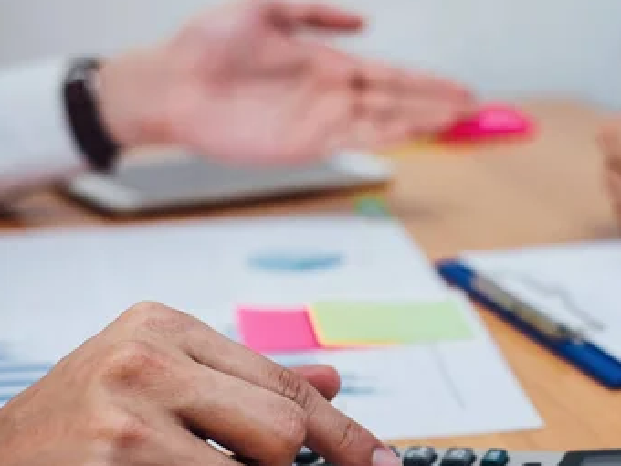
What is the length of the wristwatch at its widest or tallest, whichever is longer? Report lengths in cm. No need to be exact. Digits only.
7
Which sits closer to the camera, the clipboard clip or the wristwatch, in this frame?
clipboard clip
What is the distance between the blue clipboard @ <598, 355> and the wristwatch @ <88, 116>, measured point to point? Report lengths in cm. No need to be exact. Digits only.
43
